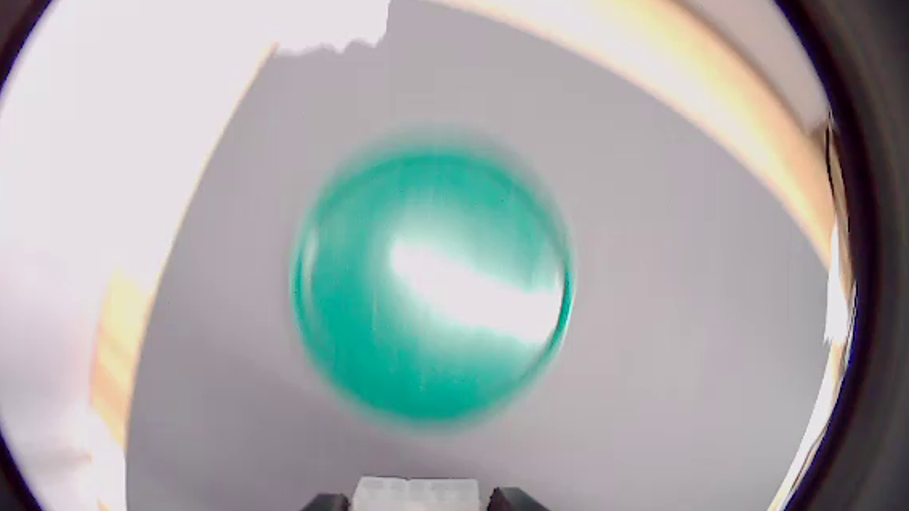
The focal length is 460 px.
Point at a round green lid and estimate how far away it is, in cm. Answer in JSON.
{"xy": [432, 282], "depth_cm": 13.7}
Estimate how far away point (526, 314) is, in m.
0.134
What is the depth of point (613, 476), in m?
0.126
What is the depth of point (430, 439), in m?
0.134
